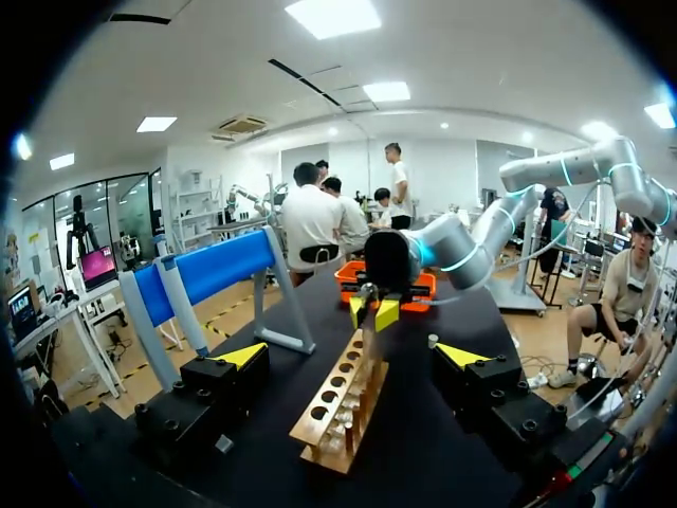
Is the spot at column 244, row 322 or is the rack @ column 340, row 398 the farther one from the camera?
spot at column 244, row 322
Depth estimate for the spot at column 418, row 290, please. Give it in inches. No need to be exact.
13
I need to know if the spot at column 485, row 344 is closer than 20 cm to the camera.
No.
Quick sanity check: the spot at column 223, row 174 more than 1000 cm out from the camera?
No.
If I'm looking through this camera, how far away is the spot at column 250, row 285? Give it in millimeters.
2780
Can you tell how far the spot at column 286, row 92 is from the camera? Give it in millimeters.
2325
